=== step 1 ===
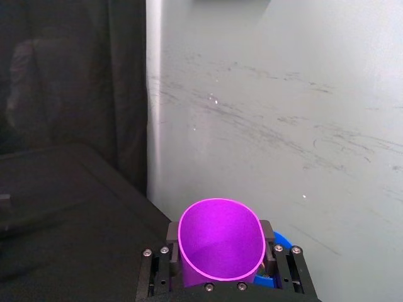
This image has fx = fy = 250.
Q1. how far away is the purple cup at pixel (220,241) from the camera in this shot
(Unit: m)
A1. 0.172 m

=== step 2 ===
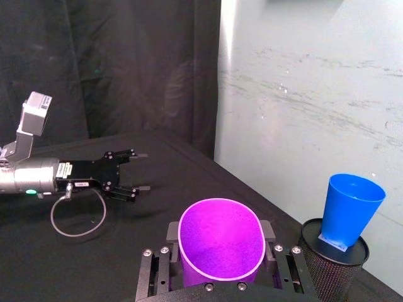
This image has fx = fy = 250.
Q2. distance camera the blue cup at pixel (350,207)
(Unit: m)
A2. 0.294 m

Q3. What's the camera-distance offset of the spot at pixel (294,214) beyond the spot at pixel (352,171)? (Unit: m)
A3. 0.213 m

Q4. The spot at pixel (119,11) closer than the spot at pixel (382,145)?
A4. No

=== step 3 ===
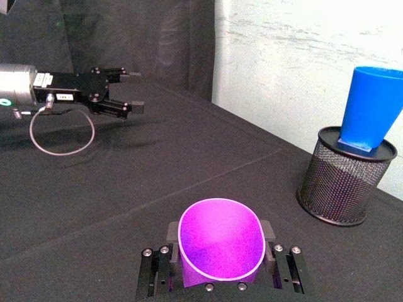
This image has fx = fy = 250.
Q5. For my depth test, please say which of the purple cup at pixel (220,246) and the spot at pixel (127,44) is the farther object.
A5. The spot at pixel (127,44)

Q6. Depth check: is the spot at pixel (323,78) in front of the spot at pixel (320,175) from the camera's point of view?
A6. No

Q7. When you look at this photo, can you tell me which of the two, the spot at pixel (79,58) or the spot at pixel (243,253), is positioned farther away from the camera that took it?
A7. The spot at pixel (79,58)

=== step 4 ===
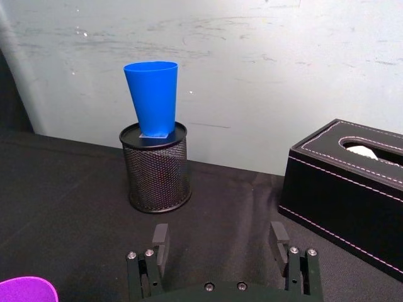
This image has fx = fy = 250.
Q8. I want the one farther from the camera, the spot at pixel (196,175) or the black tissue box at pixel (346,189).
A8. The spot at pixel (196,175)

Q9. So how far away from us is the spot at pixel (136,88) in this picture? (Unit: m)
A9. 0.277 m

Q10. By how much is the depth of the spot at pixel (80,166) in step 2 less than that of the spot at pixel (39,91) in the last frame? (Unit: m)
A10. 0.470 m

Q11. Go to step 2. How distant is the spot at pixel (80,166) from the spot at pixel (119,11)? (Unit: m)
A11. 0.547 m

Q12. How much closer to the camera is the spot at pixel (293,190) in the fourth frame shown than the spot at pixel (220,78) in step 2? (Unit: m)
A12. 0.789 m

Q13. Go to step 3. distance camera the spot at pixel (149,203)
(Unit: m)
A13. 0.323 m

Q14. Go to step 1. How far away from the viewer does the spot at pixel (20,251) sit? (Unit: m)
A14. 0.402 m

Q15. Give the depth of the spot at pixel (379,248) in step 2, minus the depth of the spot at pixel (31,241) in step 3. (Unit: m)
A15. 0.379 m

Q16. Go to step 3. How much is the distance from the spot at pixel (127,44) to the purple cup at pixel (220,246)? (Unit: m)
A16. 0.789 m

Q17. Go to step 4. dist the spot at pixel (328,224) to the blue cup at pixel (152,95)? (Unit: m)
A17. 0.243 m

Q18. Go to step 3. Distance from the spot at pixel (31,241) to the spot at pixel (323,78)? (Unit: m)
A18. 0.729 m

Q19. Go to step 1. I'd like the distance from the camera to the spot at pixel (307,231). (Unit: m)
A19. 0.582 m

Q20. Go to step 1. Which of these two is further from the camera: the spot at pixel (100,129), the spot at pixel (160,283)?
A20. The spot at pixel (100,129)

